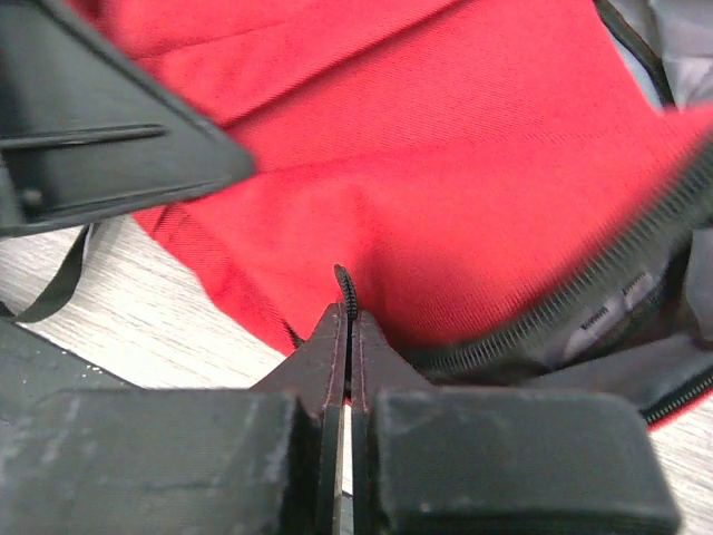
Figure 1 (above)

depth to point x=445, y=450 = 32 mm
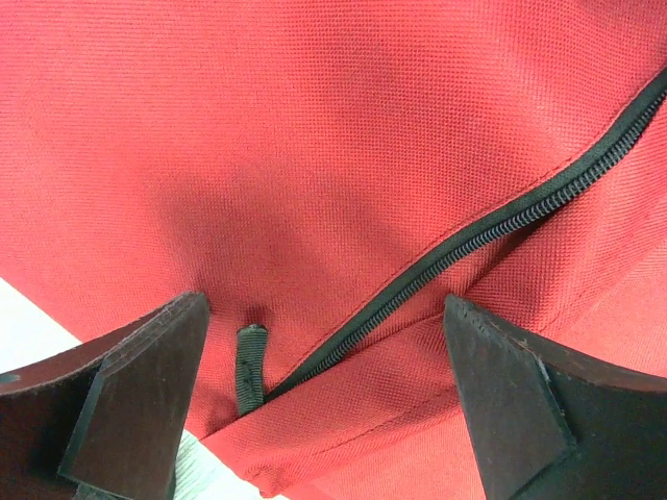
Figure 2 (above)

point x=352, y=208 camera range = 131 mm
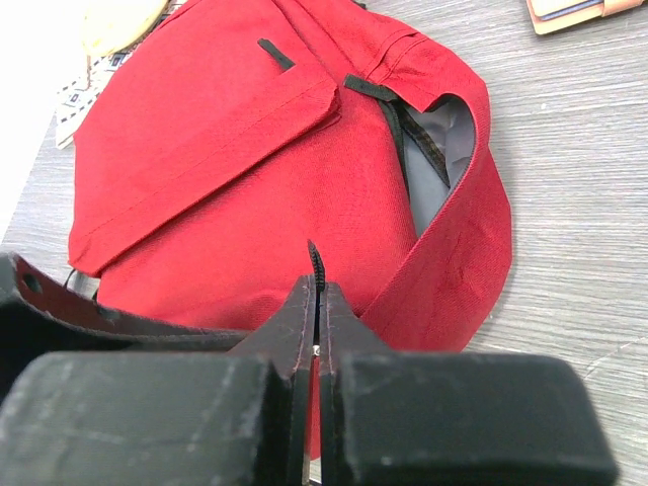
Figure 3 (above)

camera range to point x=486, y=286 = 235 mm
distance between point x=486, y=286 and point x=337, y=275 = 89 mm
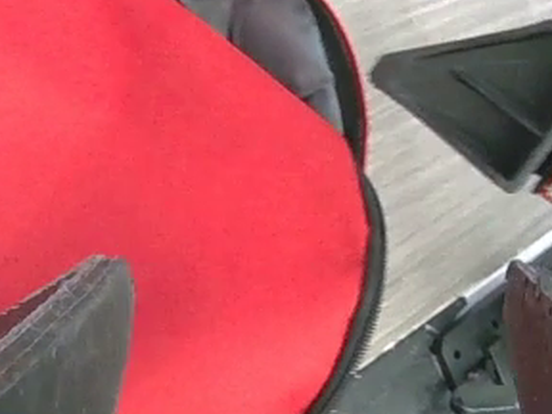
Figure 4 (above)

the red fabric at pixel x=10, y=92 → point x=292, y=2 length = 134 mm
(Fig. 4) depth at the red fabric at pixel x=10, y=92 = 270 mm
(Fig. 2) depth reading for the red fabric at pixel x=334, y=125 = 123 mm
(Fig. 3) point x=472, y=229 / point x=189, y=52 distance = 284 mm
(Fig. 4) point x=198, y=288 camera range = 270 mm
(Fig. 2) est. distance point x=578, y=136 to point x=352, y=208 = 68 mm
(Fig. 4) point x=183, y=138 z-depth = 292 mm
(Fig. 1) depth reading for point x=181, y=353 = 288 mm
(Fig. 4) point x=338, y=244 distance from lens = 288 mm
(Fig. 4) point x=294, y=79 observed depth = 342 mm
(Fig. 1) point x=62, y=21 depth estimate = 119 mm
